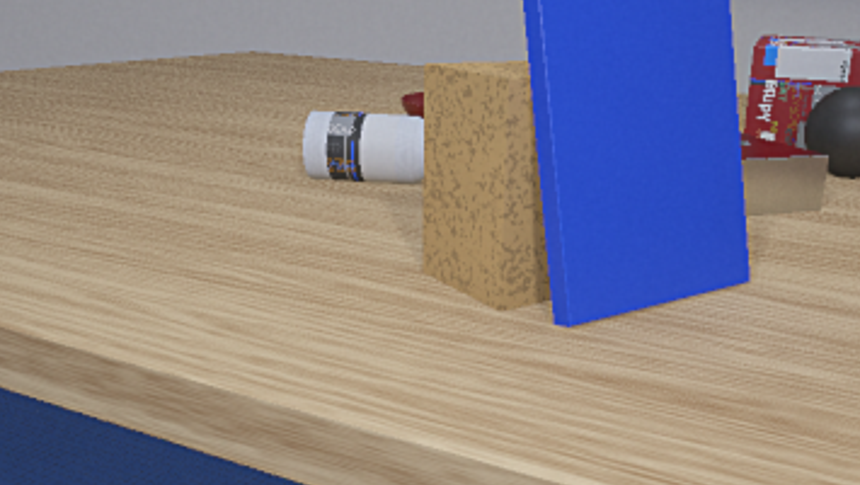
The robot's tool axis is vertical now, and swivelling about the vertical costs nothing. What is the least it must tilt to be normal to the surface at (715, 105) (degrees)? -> About 77°
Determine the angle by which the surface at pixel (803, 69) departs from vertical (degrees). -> About 0°
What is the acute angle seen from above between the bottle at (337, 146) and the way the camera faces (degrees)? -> About 80°
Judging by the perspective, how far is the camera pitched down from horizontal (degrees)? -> About 16°
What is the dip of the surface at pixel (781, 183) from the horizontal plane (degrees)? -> About 90°
